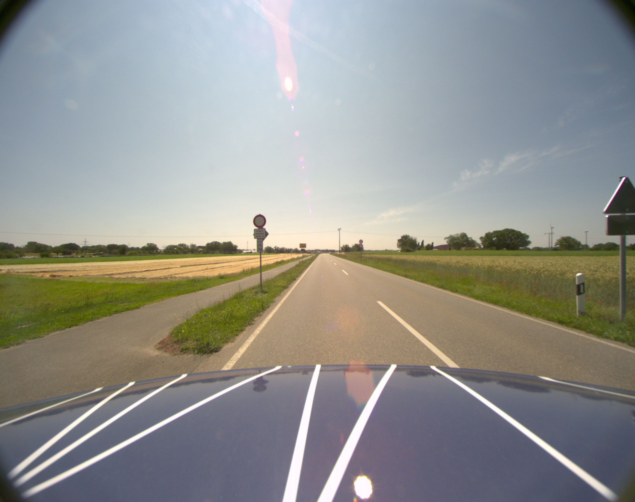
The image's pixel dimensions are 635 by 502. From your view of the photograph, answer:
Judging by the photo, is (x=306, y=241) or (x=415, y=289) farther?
(x=306, y=241)

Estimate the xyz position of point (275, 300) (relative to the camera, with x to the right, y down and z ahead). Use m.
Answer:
(-1.53, 1.66, 7.83)

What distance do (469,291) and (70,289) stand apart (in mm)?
27806

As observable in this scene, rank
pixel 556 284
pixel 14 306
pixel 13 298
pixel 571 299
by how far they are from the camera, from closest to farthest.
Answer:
pixel 571 299 < pixel 556 284 < pixel 14 306 < pixel 13 298

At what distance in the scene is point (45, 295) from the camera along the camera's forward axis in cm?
1740

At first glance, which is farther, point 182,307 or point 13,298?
point 13,298

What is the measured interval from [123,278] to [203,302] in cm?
2613

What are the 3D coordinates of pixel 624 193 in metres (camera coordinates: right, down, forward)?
(6.19, -1.23, 4.52)

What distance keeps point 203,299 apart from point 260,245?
3.33 metres

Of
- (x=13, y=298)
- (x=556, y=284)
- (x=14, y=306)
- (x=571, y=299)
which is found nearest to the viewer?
(x=571, y=299)

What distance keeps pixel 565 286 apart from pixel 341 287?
302 inches

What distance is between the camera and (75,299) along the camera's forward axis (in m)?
15.7

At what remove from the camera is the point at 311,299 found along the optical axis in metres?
7.76

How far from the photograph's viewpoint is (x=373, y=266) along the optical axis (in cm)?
2277

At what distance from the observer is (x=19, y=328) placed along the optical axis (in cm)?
596

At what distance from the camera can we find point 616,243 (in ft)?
14.9

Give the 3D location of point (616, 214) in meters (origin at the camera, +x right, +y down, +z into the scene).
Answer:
(6.06, -0.80, 4.54)

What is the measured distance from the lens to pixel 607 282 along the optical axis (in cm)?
611

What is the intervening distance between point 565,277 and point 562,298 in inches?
49.5

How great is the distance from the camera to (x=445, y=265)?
13.8 metres

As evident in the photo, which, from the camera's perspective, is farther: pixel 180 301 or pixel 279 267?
pixel 279 267

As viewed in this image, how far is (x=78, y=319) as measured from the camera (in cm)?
652

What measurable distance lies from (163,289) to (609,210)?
636 inches
